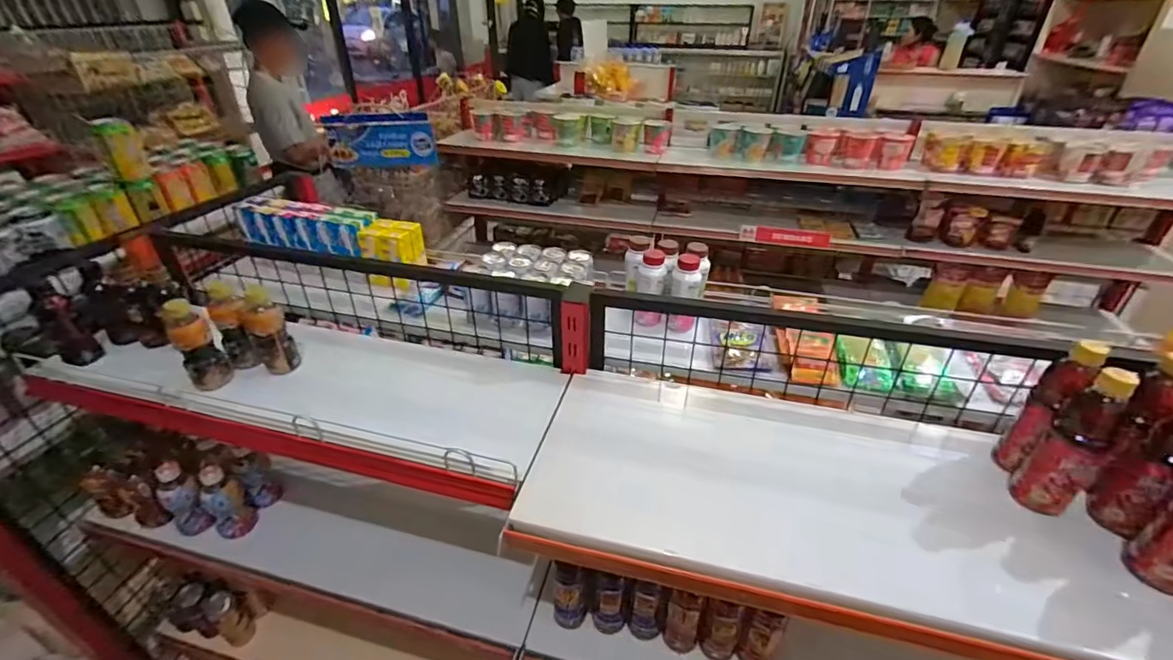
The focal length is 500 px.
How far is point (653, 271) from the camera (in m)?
0.91
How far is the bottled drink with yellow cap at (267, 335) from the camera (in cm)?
81.9
